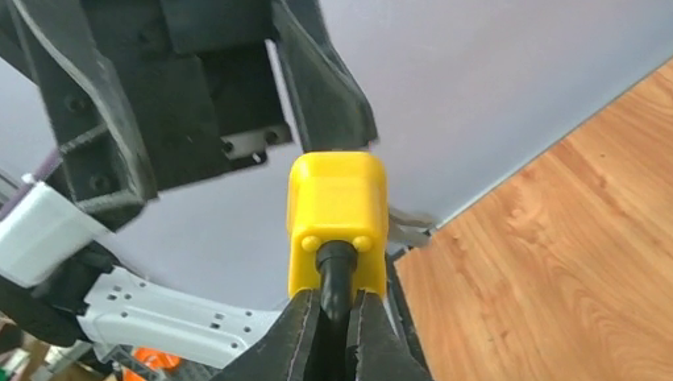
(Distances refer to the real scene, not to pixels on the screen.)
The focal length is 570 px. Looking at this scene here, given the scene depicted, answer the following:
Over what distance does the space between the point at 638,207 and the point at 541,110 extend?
25.2cm

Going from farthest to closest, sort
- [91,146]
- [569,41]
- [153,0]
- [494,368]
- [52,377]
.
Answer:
[52,377]
[569,41]
[494,368]
[153,0]
[91,146]

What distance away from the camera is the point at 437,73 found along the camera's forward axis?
729mm

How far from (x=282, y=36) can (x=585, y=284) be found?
0.419 m

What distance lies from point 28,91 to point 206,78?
56.0 centimetres

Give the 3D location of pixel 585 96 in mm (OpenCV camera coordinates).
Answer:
(335, -125, 758)

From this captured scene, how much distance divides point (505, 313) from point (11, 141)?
62.4cm

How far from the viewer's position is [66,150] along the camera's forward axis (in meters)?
0.205

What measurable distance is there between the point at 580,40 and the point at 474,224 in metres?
0.273

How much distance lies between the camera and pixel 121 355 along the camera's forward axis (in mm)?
853

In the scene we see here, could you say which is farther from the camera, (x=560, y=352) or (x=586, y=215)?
(x=586, y=215)

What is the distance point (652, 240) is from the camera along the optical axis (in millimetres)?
506

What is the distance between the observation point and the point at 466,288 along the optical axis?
2.052 ft

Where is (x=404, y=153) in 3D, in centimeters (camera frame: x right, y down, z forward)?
(9.4, -4.9, 77.4)

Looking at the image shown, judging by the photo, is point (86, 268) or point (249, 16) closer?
point (249, 16)

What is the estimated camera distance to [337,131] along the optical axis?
19.6 centimetres

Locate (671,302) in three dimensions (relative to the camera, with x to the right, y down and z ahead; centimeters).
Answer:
(27.7, 9.2, 45.1)

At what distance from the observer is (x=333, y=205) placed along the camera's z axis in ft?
0.480

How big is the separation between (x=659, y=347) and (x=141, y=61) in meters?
0.427

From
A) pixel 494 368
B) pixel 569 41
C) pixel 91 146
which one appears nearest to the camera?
pixel 91 146

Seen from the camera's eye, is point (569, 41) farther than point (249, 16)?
Yes

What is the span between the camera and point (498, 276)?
1.990ft

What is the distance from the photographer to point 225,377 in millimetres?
87
